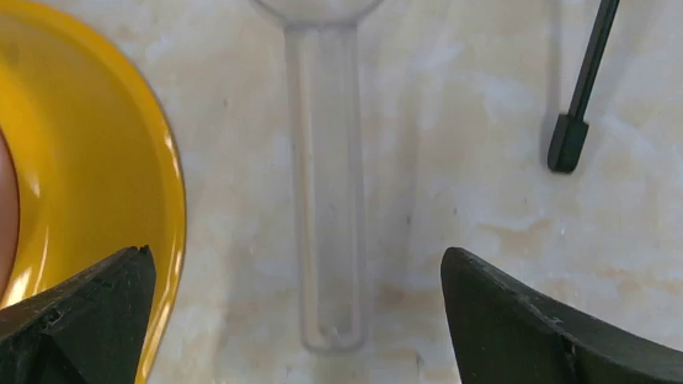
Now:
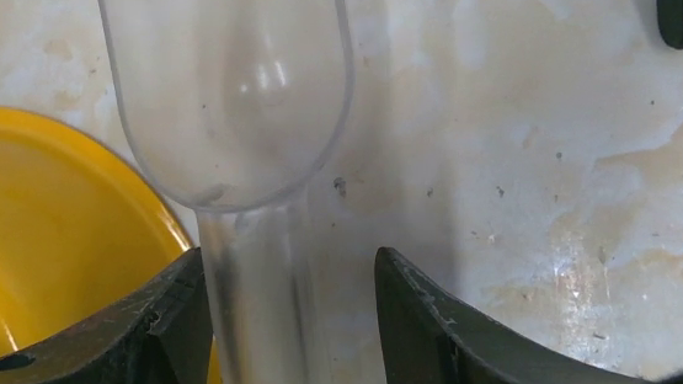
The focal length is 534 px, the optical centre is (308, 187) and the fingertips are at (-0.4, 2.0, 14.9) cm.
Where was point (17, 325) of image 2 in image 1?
[47, 182]
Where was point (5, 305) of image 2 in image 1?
[42, 165]
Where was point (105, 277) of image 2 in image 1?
[113, 171]
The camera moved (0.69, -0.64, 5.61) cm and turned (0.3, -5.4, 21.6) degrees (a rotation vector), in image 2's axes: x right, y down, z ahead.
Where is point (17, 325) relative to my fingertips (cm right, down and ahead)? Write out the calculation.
Same point in image 1: (47, 182)
Lens distortion: small
With the camera's turn undone = (47, 182) rotated by (-0.3, 5.4, -21.6) degrees = (122, 268)
Shift in x = 122 - 17 = 105 px
Pixels from centre = 122 - 308 = -186 px
Depth = (focal length · move right - pixels from centre · move ahead) / shift = (534 · 0.69 - (-186) · 5.61) / 105 = (368.46 - (-1043.46)) / 105 = 1411.92 / 105 = 13.4 cm
Right of the camera = (x - centre x) · depth / focal length = (17 - 308) · 13.4 / 534 = -7.3 cm
Down from the camera = (y - centre y) · depth / focal length = (325 - 187) · 13.4 / 534 = 3.5 cm
Offset = (right, down, depth) - fingertips = (-7.3, 3.5, 13.4) - (-0.4, 2.0, 14.9) = (-6.9, 1.5, -1.5) cm
Between the fingers? no
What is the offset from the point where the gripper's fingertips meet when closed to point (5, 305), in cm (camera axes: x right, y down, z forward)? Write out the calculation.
Same point in image 1: (42, 165)
Lens distortion: small
With the camera's turn undone = (42, 165) rotated by (-0.3, 5.4, -21.6) degrees = (112, 255)
Shift in x = 112 - 5 = 107 px
Pixels from centre = 112 - 308 = -196 px
Depth = (focal length · move right - pixels from centre · move ahead) / shift = (534 · 0.69 - (-196) · 5.61) / 107 = (368.46 - (-1099.56)) / 107 = 1468.02 / 107 = 13.7 cm
Right of the camera = (x - centre x) · depth / focal length = (5 - 308) · 13.7 / 534 = -7.8 cm
Down from the camera = (y - centre y) · depth / focal length = (305 - 187) · 13.7 / 534 = 3.0 cm
Offset = (right, down, depth) - fingertips = (-7.8, 3.0, 13.7) - (-0.4, 2.0, 14.9) = (-7.4, 1.0, -1.2) cm
Between the fingers? no
